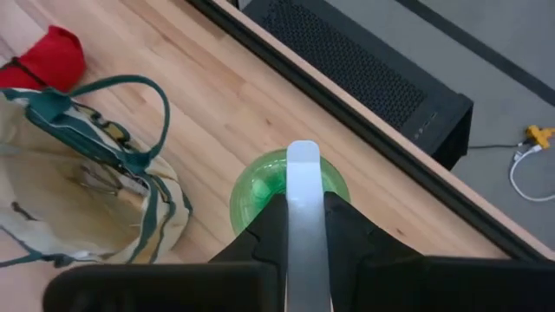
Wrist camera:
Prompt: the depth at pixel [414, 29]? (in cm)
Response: 139.6 cm.

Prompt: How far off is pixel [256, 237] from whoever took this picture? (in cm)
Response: 6.8 cm.

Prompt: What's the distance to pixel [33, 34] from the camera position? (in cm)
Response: 43.7 cm.

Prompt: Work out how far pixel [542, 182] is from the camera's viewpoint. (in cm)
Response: 123.6 cm.

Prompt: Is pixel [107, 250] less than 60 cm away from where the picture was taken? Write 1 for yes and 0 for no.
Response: 1

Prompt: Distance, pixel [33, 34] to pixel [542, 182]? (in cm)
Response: 178.1 cm.

